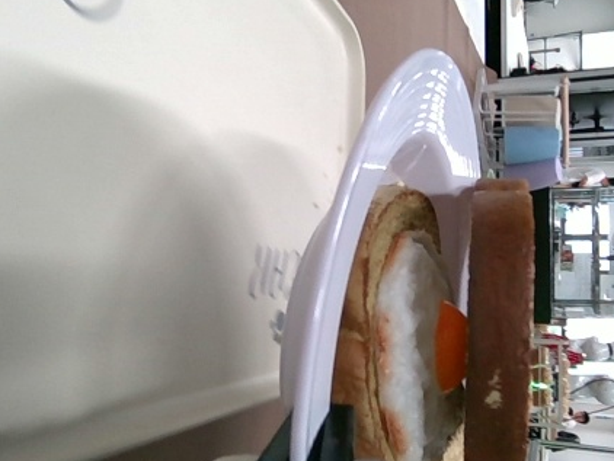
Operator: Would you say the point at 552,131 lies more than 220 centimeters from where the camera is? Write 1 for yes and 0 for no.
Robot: 0
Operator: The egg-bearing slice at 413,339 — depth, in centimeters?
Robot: Looks like 18.7 centimeters.
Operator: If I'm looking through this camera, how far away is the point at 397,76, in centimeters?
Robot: Close to 15.7 centimeters.
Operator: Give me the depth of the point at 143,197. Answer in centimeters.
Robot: Close to 23.6 centimeters.
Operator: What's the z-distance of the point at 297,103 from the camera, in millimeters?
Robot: Depth: 367 millimeters.
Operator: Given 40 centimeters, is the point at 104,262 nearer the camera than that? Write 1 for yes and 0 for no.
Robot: 1
